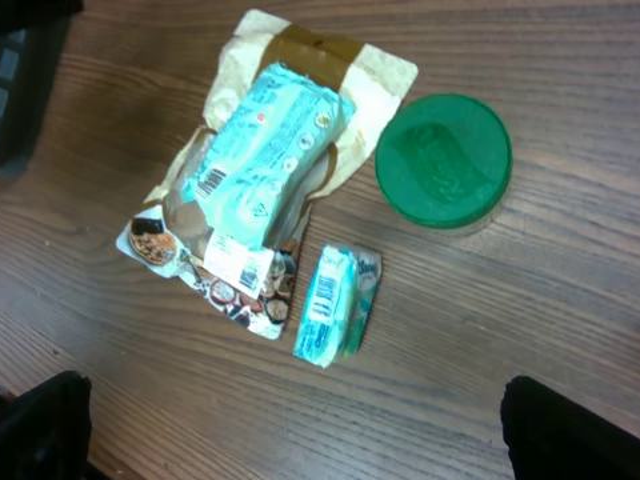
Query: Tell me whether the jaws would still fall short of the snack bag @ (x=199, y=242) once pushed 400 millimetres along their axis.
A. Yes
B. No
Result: B.
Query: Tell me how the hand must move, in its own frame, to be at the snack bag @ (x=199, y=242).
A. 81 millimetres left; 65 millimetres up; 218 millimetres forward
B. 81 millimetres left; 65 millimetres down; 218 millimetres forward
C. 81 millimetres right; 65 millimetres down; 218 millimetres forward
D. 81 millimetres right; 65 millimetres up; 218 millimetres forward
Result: B.
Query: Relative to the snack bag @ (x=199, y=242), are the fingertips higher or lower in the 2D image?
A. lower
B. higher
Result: A.
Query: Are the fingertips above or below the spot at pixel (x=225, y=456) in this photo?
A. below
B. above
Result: B.
